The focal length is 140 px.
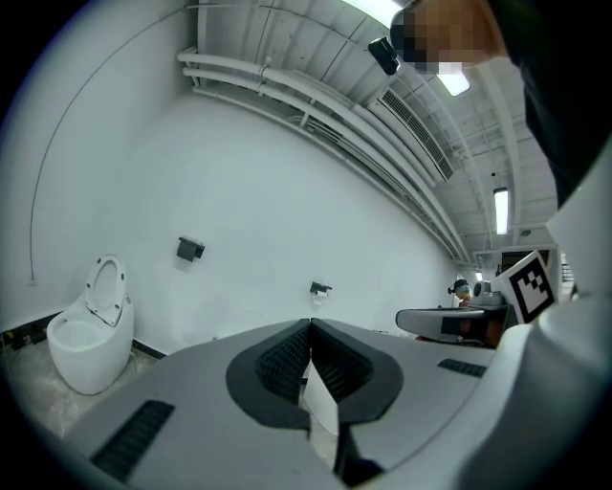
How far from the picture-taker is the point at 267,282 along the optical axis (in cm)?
114.0

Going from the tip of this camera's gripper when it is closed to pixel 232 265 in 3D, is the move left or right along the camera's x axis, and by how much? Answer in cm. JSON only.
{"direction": "left", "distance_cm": 58.8}

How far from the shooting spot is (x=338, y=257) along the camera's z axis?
1.418 metres

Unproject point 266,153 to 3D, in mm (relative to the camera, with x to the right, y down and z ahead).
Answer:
(-387, -871, 1194)

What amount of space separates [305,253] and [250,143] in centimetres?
116.8

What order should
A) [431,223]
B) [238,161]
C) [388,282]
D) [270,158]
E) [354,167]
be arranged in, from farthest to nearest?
[431,223]
[388,282]
[354,167]
[270,158]
[238,161]

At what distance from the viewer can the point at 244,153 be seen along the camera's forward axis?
111.5 cm

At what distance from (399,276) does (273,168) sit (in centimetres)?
203.6

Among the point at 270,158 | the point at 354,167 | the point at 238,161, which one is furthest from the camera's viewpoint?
the point at 354,167

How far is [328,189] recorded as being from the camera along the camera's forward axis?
1.430 m

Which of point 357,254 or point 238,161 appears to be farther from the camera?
point 357,254

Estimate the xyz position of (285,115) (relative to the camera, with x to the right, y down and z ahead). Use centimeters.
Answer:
(-24.0, -142.3, 124.1)

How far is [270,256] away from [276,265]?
0.299ft

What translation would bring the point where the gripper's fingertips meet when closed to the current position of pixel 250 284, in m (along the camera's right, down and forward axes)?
(-0.465, 0.253, 0.974)

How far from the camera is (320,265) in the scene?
1.337 m

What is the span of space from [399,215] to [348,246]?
1099mm

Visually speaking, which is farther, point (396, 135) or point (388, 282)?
point (388, 282)

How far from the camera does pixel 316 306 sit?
1.298 m

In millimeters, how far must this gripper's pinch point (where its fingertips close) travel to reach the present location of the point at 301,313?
1255

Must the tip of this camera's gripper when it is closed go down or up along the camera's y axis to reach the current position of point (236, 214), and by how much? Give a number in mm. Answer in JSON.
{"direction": "up", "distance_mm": 305}

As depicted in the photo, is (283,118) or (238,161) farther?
(283,118)

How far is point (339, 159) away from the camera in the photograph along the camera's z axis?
5.025ft

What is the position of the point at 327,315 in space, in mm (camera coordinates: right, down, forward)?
(196, 679, 1333)

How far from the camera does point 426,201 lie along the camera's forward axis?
165.9cm

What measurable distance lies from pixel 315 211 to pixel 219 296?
1.107 m

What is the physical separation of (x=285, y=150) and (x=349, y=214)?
0.938 meters

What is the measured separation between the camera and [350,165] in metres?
1.490
